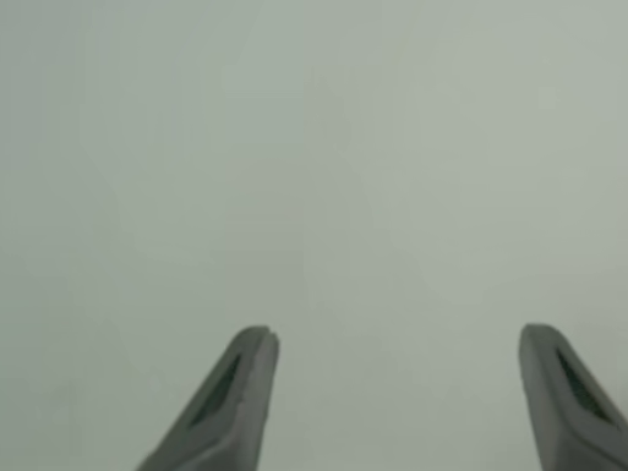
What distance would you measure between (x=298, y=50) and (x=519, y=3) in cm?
19.7

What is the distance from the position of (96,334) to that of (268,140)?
0.257 m

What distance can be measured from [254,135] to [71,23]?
162mm

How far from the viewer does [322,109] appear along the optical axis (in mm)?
542

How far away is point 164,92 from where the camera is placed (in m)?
0.527

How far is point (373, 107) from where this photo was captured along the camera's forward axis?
545 mm

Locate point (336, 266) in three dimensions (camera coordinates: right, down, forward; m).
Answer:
(0.022, 0.031, 0.599)

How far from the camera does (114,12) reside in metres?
0.503

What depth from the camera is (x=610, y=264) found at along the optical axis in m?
0.627

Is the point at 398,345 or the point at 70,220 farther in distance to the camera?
the point at 398,345

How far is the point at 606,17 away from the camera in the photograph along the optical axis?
1.743 ft

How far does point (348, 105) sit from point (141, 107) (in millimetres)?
175

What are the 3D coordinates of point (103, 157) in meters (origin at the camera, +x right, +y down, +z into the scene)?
(-0.179, -0.066, 0.541)

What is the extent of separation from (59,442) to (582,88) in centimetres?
64.3

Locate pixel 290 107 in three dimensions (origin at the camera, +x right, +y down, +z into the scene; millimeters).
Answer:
(-19, -111, 539)

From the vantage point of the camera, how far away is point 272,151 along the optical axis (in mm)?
551

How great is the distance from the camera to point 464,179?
577 millimetres

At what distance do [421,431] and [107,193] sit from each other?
434 mm

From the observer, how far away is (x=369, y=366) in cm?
64.7

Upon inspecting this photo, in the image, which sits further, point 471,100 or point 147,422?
point 147,422

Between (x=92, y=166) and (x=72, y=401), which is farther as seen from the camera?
(x=72, y=401)
